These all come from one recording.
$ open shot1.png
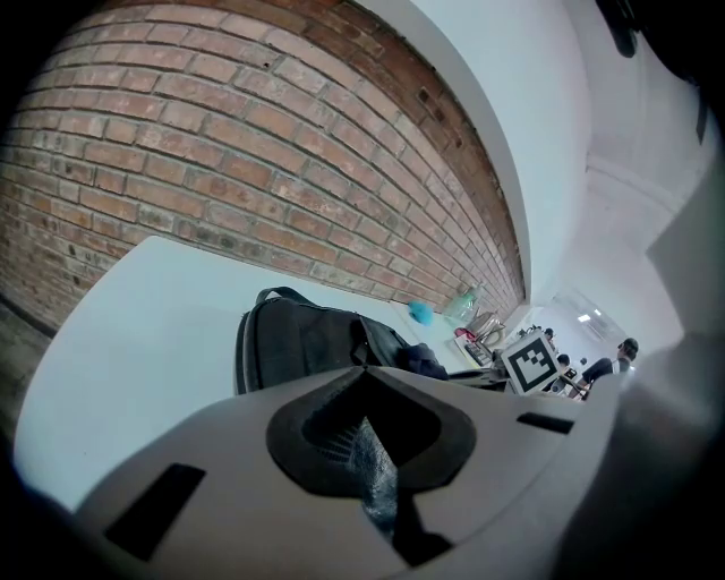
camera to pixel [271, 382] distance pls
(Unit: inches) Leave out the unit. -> 4.0
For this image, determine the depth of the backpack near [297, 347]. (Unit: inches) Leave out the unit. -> 5.6
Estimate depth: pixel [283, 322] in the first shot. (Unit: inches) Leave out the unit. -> 6.1
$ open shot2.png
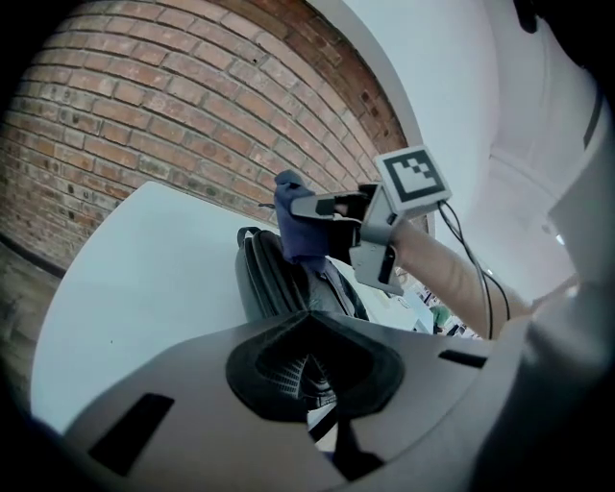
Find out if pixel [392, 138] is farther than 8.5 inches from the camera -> Yes
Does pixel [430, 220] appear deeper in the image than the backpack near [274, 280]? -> Yes
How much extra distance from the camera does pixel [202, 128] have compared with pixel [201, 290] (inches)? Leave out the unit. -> 2.2
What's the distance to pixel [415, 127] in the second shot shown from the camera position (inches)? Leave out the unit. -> 15.5
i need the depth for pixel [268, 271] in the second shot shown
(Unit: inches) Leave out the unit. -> 7.1
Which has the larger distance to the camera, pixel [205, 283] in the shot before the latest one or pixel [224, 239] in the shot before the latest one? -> pixel [224, 239] in the shot before the latest one
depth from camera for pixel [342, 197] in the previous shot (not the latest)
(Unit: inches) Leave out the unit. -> 16.0
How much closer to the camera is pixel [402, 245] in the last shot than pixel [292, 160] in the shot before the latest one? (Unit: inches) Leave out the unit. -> 6.5
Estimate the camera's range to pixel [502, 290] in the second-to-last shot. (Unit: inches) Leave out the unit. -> 52.5
